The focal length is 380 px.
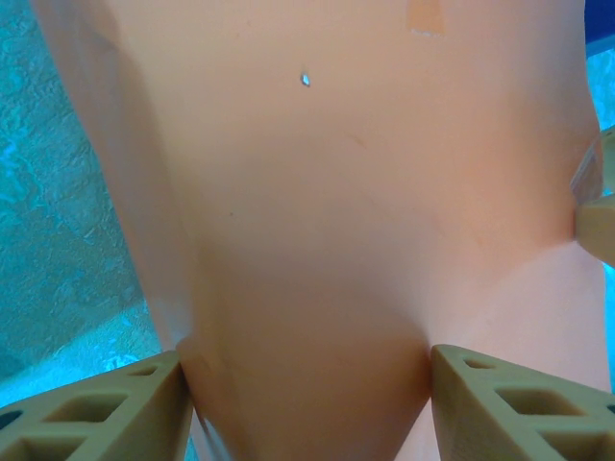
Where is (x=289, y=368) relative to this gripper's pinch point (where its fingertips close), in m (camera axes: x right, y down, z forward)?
(-0.004, -0.005, -0.016)

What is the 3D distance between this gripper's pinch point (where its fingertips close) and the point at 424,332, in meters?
0.031

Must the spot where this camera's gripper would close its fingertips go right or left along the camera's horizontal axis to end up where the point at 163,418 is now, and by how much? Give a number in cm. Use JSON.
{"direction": "left", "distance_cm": 2.9}

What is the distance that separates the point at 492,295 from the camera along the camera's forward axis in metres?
0.114

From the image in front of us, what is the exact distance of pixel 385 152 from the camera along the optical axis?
3.46 inches

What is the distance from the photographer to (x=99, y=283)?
108 millimetres

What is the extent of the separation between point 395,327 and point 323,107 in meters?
0.053

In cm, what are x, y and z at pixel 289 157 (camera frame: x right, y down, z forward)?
(-0.3, -1.4, 7.6)

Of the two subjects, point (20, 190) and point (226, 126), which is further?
point (20, 190)

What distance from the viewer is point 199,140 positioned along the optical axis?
0.069 m

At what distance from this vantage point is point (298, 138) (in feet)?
0.250

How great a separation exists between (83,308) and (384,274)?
0.085 metres

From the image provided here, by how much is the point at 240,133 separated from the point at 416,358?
6.8 cm

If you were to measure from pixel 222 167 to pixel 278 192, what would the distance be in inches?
0.47

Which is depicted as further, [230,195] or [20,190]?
[20,190]

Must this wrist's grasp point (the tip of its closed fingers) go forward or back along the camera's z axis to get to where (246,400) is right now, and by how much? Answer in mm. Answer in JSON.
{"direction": "back", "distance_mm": 18}

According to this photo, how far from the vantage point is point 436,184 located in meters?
0.098

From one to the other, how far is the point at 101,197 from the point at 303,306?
0.229 ft

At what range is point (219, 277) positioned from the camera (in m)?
0.072

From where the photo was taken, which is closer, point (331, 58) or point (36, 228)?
point (331, 58)

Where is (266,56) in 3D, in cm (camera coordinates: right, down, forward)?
(-0.7, -3.3, 7.2)

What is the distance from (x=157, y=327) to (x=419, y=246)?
0.083 meters

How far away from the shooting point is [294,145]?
0.076 metres

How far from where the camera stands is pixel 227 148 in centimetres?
7.0

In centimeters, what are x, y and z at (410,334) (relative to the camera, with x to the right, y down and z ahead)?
(2.6, 2.6, 9.2)
